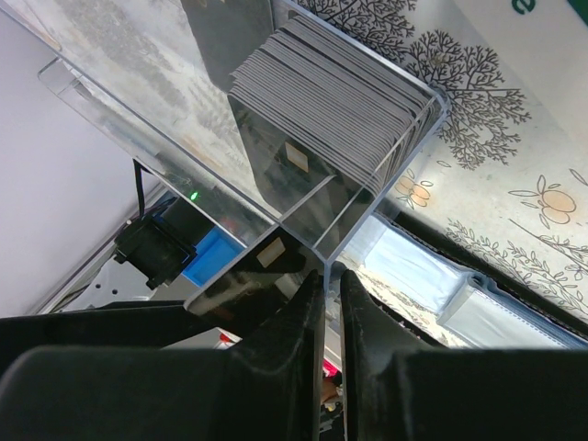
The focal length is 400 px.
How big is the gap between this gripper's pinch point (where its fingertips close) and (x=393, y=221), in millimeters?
73

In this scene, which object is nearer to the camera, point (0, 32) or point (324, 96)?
point (324, 96)

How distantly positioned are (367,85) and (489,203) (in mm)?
65

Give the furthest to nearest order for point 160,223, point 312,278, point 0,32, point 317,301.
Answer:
1. point 0,32
2. point 160,223
3. point 312,278
4. point 317,301

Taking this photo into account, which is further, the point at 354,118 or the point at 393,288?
the point at 393,288

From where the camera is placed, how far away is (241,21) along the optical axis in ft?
0.527

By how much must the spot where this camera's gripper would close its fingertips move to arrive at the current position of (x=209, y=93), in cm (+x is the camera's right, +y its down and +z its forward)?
(-6.8, -10.0, 10.9)

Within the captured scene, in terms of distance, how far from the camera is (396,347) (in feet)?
0.244

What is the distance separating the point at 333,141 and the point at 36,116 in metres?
0.705

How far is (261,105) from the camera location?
4.61 inches

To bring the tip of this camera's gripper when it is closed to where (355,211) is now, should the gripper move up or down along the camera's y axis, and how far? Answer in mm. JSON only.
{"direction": "up", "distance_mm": 23}

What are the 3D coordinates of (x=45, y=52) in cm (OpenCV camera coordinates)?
(-36.7, -24.9, 62.9)

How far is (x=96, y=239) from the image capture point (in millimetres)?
874

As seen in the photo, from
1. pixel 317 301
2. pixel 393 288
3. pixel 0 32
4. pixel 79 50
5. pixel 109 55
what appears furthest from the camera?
pixel 0 32

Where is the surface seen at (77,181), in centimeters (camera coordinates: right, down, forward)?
(-39.7, -7.2, 77.6)

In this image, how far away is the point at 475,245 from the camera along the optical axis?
0.172 metres

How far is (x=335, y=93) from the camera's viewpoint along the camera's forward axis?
0.117 m

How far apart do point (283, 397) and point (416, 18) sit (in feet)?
0.321

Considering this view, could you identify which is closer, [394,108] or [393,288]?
[394,108]

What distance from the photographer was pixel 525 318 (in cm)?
17.1

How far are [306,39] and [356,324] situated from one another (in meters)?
0.088

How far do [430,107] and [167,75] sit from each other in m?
0.228

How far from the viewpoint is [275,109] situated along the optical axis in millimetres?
116

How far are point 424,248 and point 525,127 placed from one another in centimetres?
9.8

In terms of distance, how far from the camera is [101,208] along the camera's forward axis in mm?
846

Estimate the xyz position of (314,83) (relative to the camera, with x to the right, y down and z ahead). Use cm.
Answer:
(0.6, -4.1, 11.9)

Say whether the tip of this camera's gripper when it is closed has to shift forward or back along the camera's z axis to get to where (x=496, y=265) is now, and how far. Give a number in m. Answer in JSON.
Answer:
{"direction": "forward", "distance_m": 0.024}
